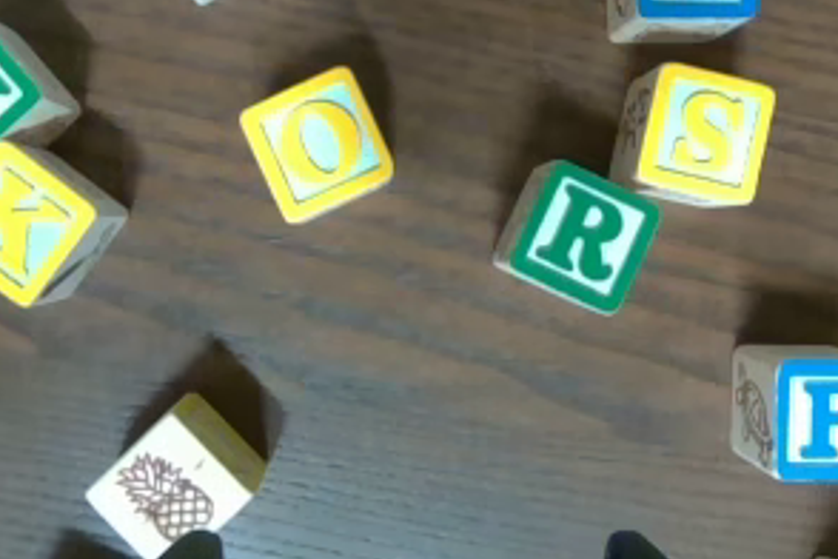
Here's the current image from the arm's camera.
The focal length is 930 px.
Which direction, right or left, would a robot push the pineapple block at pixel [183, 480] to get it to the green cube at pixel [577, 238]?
right
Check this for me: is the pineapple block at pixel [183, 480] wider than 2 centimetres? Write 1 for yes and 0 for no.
1
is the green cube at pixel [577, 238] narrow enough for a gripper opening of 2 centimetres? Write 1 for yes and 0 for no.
0
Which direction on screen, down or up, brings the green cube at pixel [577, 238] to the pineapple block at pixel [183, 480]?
down
